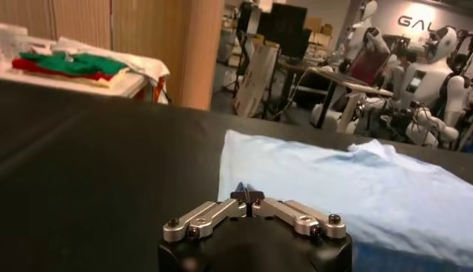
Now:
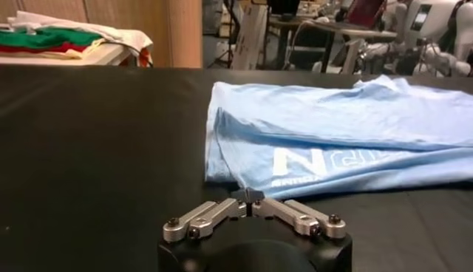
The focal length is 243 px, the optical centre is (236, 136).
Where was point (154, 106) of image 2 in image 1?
[173, 148]
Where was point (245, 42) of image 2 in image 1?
[252, 77]
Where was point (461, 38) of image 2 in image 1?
[450, 105]
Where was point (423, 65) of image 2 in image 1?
[415, 126]
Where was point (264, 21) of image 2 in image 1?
[272, 61]
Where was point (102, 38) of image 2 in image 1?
[127, 67]
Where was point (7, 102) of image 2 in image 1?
[48, 127]
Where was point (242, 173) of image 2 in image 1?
hidden
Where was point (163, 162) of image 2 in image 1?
[181, 207]
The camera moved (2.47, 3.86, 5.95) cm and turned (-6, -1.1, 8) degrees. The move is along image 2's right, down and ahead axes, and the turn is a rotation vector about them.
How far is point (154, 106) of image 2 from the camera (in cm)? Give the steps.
Match in image 1: (173, 148)
Lens distortion: small
Corrected for the turn = (173, 148) rotated by (6, 1.1, -8) degrees = (179, 131)
Shift in x = 179 − 154 = 25 px
Pixels from centre = 179 − 236 = -57 px
Depth = (focal length × move right − pixels from centre × move ahead) ÷ shift = (243 × 2.47 − (-57) × 5.95) ÷ 25 = (600.21 − (-339.15)) ÷ 25 = 939.36 ÷ 25 = 37.6 cm
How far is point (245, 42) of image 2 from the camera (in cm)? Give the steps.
Match in image 1: (252, 77)
Lens distortion: small
Corrected for the turn = (252, 77) rotated by (6, 1.1, -8) degrees = (247, 47)
Shift in y = 47 − 42 = 5 px, too small to triangulate
Depth by eye ≈ 261.3 cm
